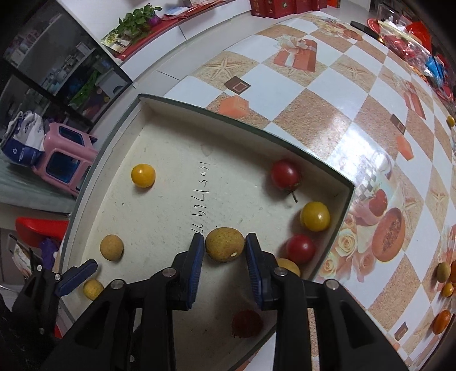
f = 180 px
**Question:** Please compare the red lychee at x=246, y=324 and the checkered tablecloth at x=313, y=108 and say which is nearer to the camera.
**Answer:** the red lychee

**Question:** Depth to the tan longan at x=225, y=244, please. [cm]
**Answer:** 10.7 cm

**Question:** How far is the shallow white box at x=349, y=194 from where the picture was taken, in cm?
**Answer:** 9.3 cm

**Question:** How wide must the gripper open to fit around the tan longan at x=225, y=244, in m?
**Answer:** 0.025 m

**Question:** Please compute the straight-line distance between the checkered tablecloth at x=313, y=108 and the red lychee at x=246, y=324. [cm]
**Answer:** 19.7 cm

